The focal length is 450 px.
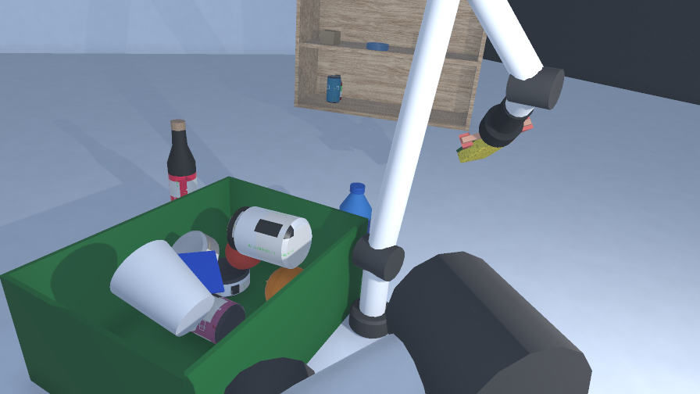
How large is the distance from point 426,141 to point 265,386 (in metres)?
1.527

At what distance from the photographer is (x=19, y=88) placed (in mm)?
2039

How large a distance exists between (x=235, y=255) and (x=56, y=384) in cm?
30.3

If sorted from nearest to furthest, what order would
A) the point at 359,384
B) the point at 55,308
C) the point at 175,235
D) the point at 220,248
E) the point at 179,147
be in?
the point at 359,384
the point at 55,308
the point at 175,235
the point at 220,248
the point at 179,147

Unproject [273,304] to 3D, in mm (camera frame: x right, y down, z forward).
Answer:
(-91, 128, 531)

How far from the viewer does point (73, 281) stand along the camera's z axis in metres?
0.617

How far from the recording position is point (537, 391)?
0.707ft

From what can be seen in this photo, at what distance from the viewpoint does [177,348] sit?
67.4 centimetres

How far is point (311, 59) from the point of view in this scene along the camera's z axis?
2.178 meters

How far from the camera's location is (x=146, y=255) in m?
0.533

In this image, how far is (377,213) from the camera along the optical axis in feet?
2.211

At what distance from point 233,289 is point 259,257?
12.1 cm

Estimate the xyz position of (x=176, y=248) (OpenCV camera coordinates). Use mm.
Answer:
(-275, 82, 709)

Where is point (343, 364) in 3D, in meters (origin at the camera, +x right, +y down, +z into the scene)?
(-0.004, 0.108, 0.287)

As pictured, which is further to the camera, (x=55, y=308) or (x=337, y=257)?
(x=337, y=257)

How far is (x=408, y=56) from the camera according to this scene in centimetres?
189.0

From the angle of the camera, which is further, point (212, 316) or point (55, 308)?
point (212, 316)

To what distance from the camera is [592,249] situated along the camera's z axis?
1.056m

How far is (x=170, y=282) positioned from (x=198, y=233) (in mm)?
183

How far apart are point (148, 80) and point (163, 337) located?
205.8 centimetres

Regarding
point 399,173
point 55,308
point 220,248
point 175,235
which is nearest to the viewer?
point 55,308

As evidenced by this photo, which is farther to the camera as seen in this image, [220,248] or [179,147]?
[179,147]

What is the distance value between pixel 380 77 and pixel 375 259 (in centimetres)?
169.9
